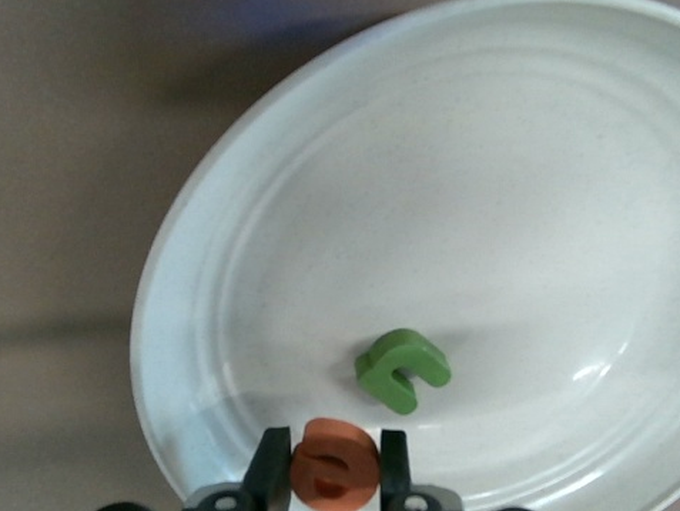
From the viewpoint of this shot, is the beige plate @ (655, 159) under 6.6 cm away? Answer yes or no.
no
